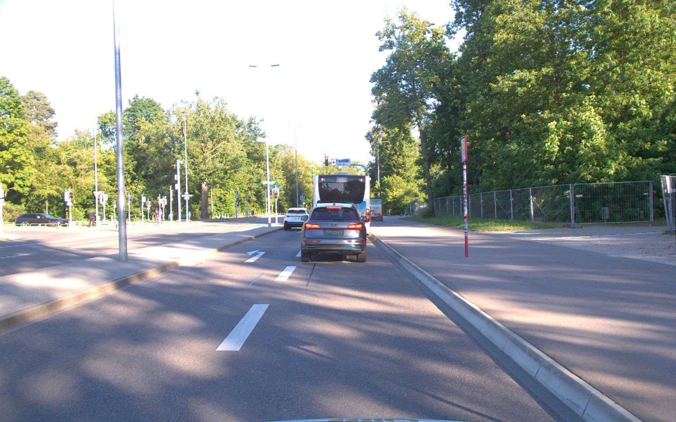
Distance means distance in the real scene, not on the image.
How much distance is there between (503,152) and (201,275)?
25.9 metres

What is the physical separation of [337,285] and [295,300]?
6.67 ft

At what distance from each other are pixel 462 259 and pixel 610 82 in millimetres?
23095

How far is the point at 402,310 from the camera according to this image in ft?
28.6

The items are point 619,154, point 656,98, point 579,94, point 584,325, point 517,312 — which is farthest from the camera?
point 579,94

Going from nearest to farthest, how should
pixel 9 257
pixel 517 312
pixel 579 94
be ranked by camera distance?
pixel 517 312 → pixel 9 257 → pixel 579 94

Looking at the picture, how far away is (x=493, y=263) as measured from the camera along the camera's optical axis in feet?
43.2

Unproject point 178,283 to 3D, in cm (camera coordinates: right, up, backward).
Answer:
(-338, -148, -1166)

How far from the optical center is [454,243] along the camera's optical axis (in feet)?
66.5

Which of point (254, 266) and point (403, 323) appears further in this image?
point (254, 266)

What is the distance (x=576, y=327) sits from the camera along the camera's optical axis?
6.44m

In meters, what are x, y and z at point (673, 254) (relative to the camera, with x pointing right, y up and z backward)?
(7.53, -1.02, -12.98)

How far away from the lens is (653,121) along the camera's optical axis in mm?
27443

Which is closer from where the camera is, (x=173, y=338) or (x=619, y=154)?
(x=173, y=338)

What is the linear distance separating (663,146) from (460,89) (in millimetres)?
27653

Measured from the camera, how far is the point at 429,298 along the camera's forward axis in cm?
989

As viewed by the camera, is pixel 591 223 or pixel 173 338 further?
pixel 591 223

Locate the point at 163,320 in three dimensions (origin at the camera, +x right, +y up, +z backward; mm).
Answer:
(-2449, -1472, -7746)

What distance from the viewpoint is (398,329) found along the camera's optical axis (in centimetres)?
726

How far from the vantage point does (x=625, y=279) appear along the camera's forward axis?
388 inches

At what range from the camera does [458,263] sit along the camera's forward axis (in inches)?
535

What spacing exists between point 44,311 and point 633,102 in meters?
30.2

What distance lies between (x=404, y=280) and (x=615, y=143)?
2301 centimetres
